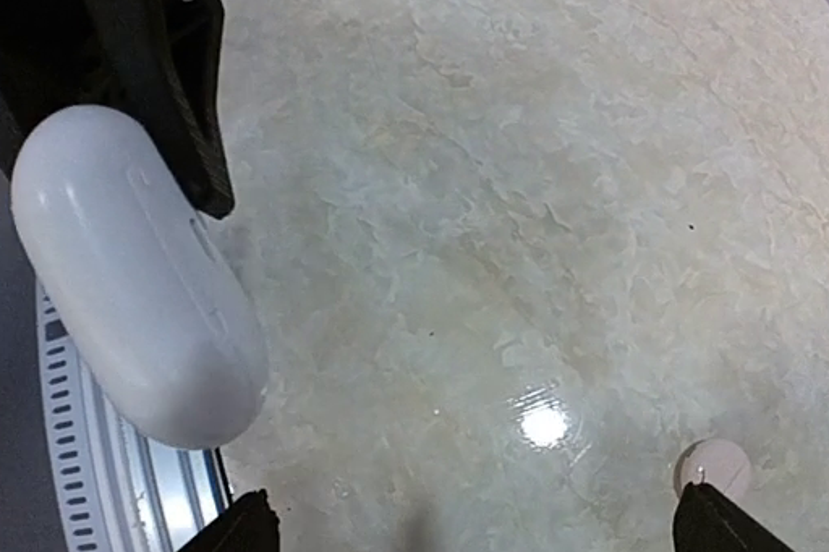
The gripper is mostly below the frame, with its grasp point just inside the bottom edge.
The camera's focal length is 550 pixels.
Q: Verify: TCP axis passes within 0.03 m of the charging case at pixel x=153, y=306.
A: no
